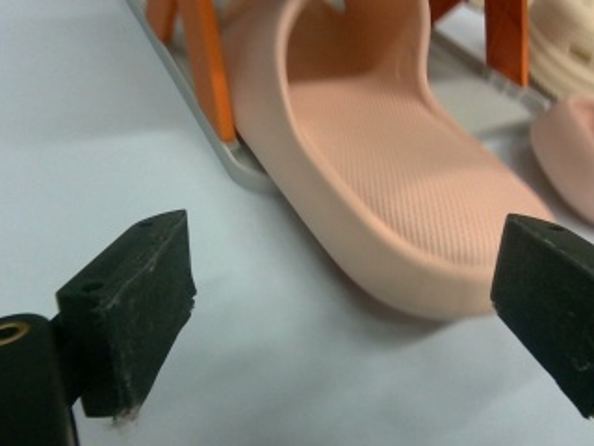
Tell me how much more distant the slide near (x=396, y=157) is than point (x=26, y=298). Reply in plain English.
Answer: 3.6 centimetres.
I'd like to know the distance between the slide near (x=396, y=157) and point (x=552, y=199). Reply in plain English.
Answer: About 11.7 centimetres, straight-line.
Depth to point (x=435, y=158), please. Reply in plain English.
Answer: Point (x=435, y=158) sits about 17.9 centimetres away.
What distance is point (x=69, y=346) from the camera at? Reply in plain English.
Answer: Its depth is about 6.8 centimetres.
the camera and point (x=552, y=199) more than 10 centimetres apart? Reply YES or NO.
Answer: YES.
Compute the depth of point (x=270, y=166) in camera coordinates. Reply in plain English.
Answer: Around 17.9 centimetres.
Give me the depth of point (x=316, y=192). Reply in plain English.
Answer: About 15.8 centimetres.
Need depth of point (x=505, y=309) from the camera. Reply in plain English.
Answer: Maybe 9.6 centimetres.
